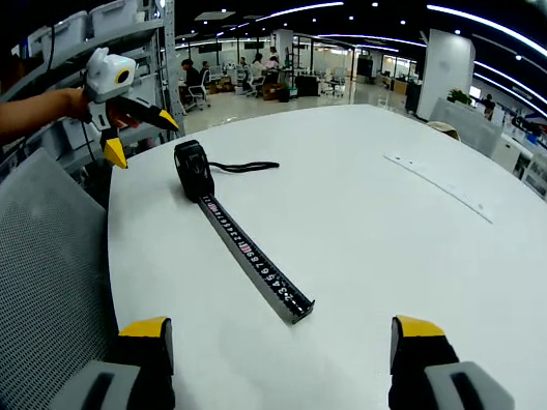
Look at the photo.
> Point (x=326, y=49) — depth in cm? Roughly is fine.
525 centimeters.
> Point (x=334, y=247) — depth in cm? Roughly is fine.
26 centimeters.
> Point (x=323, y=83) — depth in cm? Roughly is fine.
517 centimeters.
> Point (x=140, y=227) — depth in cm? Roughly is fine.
29 centimeters.
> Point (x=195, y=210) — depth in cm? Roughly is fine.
32 centimeters.
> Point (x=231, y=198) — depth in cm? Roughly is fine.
34 centimeters.
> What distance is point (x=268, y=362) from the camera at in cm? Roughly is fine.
15 centimeters.
